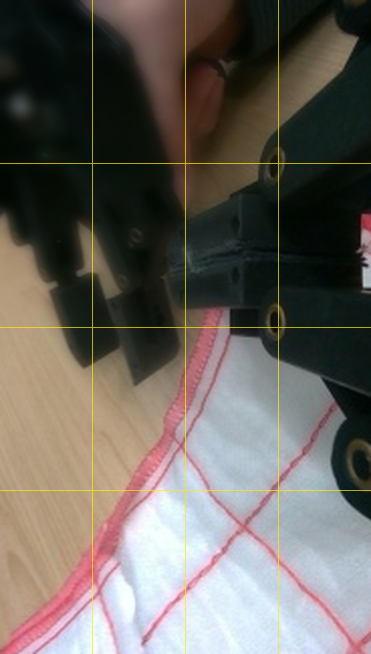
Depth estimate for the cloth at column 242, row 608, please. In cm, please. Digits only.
15.9
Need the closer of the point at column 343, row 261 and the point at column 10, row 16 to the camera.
point at column 343, row 261
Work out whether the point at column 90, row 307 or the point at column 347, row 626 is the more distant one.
point at column 90, row 307
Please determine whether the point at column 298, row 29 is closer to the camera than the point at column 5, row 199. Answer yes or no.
no
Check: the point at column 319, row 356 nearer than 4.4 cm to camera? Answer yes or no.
no
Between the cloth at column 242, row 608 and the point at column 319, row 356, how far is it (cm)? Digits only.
13.8
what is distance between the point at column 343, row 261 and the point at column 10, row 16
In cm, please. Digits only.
12.3
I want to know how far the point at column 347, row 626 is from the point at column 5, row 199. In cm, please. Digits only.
20.1
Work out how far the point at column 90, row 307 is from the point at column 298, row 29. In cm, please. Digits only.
17.3
